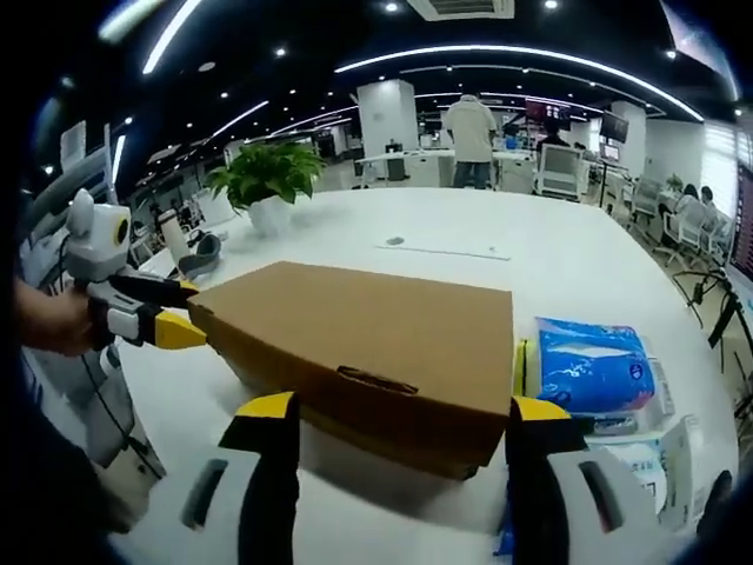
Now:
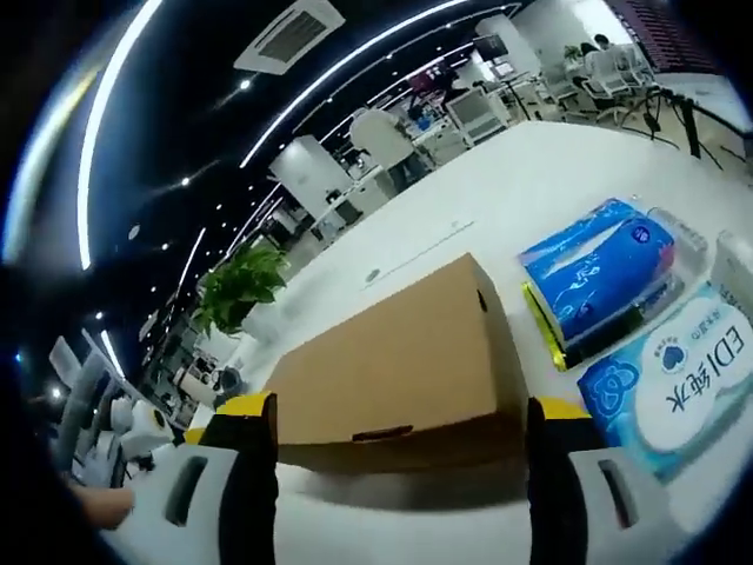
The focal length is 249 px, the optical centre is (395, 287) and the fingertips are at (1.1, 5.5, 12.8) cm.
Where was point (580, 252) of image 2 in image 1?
[586, 351]
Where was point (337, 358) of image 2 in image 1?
[344, 299]
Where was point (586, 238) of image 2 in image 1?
[596, 344]
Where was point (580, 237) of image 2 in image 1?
[593, 340]
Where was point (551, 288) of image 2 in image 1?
[550, 362]
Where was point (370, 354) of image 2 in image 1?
[382, 317]
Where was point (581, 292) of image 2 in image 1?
[569, 381]
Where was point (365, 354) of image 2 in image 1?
[377, 314]
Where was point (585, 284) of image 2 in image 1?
[575, 376]
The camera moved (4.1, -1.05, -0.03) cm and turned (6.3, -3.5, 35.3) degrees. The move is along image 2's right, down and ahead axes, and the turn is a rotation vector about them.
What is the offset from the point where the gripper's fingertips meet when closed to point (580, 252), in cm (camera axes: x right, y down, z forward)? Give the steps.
Match in image 1: (586, 351)
Lens distortion: too large to triangulate
Depth ~ 15.9 cm
Right of the camera ~ 15.0 cm
Down from the camera ~ -2.8 cm
From the fingertips = (right, down, depth) - fingertips = (15.0, -2.8, 15.9) - (1.1, 5.5, 12.8) = (13.9, -8.3, 3.1) cm
Between the fingers? no
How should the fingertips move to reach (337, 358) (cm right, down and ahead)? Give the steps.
Match in image 1: (344, 299)
Lens distortion: small
Without the rotation = (344, 299) rotated by (-6.3, 3.5, -35.3) degrees = (383, 348)
Disparity in x = 383 - 337 = 46 px
Pixels from centre = 383 - 395 = -12 px
Depth = (focal length * move right - pixels from centre * move ahead) / disparity = (249 * 4.1 - (-12) * (-0.03)) / 46 = (1020.9 - 0.36) / 46 = 1020.54 / 46 = 22.2 cm
Right of the camera ~ -5.5 cm
Down from the camera ~ 6.7 cm
From the fingertips = (right, down, depth) - fingertips = (-5.5, 6.7, 22.2) - (1.1, 5.5, 12.8) = (-6.6, 1.2, 9.4) cm
Between the fingers? no
